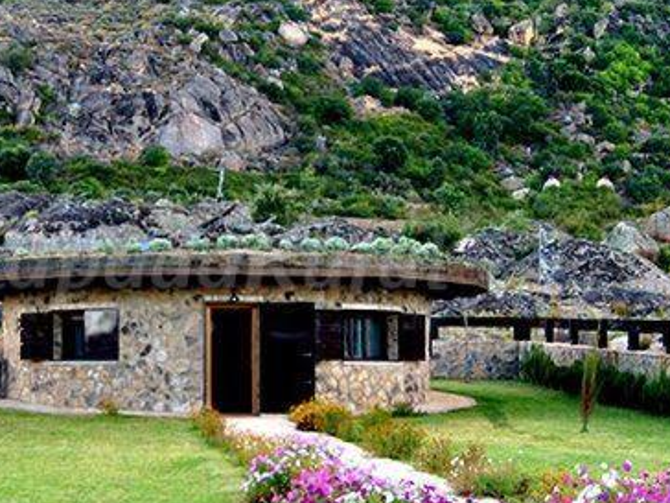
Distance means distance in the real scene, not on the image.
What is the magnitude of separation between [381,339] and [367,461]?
10.8 meters

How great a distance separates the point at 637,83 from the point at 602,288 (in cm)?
2828

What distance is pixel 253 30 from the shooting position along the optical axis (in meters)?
68.0

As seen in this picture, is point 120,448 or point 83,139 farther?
point 83,139

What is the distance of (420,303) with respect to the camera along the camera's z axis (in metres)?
26.1

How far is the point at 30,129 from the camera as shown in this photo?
59969 millimetres

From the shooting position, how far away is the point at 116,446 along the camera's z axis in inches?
712

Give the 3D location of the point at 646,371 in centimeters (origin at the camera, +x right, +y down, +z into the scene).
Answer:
(570, 220, 2634)

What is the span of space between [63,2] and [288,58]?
1201 centimetres

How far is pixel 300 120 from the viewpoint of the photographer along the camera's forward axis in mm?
64065

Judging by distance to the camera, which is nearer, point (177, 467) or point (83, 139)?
point (177, 467)

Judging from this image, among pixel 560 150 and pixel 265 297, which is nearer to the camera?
pixel 265 297

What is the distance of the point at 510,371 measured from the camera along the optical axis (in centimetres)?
3549

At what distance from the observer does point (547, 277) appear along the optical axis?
46804 mm

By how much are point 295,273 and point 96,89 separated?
4125cm

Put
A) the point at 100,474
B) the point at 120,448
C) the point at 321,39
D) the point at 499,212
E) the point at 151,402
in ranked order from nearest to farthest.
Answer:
1. the point at 100,474
2. the point at 120,448
3. the point at 151,402
4. the point at 499,212
5. the point at 321,39

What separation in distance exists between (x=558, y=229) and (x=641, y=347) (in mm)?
22190

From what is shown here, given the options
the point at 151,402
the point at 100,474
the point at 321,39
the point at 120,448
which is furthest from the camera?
the point at 321,39

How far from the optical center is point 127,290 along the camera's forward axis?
23839mm

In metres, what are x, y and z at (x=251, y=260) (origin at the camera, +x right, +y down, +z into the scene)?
(-1.39, 0.15, 23.04)

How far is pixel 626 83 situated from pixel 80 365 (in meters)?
51.4

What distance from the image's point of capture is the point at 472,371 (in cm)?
3612

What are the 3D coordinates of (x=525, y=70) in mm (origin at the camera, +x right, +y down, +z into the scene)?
(9430, -9004, 70751)
